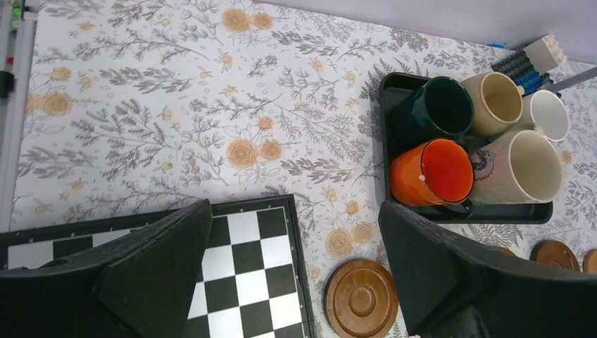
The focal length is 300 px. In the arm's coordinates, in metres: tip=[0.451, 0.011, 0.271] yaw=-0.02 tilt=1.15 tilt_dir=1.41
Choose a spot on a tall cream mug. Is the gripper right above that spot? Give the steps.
Tall cream mug: at (524, 167)
Where the gripper would land: (239, 234)
Gap right in the image: about 0.370 m
Gap up in the image: about 0.090 m
Image right, in the arm's axes = (cos(yaw), sin(yaw)) = (cos(-0.02), sin(-0.02)) = (1.000, -0.020)
Image up, in the arm's axes = (-sin(yaw), cos(yaw)) = (0.020, 1.000)
Move = gap right * image right + gap up * image up = 0.370 * (1.000, -0.020) + 0.090 * (0.020, 1.000) = (0.372, 0.083) m
Target = tip + move = (0.451, 0.011) + (0.372, 0.083) = (0.823, 0.094) m
Distance to move = sqrt(0.372^2 + 0.083^2) = 0.381 m
Lined up (within 0.02 m)? 0.381 >= 0.02, so no
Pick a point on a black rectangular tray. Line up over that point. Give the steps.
Black rectangular tray: at (386, 134)
Where the gripper would land: (239, 234)
Gap right in the image: about 0.226 m
Gap up in the image: about 0.160 m
Image right, in the arm's axes = (cos(yaw), sin(yaw)) = (cos(-0.02), sin(-0.02)) = (1.000, -0.020)
Image up, in the arm's axes = (-sin(yaw), cos(yaw)) = (0.020, 1.000)
Move = gap right * image right + gap up * image up = 0.226 * (1.000, -0.020) + 0.160 * (0.020, 1.000) = (0.229, 0.155) m
Target = tip + move = (0.451, 0.011) + (0.229, 0.155) = (0.680, 0.166) m
Distance to move = sqrt(0.229^2 + 0.155^2) = 0.277 m
Lined up already (within 0.02 m)? 0.277 >= 0.02, so no
